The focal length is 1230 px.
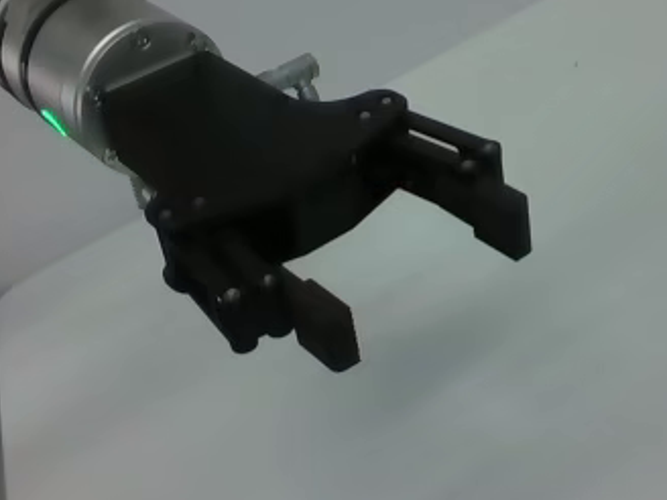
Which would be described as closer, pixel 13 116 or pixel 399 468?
pixel 399 468

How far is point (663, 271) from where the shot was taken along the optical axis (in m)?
0.516

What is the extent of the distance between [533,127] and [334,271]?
0.497 feet

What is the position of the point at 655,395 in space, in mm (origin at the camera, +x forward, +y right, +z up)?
(450, 118, -53)

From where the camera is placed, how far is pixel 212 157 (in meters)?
0.386

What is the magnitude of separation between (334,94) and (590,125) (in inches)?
10.22

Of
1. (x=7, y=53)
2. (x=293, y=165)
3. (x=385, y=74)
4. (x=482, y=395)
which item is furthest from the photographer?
(x=385, y=74)

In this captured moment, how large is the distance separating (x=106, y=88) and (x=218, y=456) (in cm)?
19.6

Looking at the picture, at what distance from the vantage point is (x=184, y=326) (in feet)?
2.229

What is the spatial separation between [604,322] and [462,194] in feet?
0.464

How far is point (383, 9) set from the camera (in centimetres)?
87.7

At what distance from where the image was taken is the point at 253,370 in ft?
1.971

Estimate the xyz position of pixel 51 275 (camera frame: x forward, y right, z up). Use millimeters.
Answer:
(837, -186, -16)

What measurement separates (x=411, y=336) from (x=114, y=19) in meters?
0.212

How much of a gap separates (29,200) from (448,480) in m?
0.459

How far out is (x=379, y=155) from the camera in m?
0.400

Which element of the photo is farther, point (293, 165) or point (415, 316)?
point (415, 316)

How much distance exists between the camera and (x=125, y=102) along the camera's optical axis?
414mm

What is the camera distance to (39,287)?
830 millimetres

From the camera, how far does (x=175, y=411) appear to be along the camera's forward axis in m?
0.600

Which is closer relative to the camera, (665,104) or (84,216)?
(665,104)

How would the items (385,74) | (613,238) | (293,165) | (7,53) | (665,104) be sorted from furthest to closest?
(385,74), (665,104), (613,238), (7,53), (293,165)

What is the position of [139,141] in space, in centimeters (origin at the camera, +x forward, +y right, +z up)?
(39.9, -6.2, 3.5)
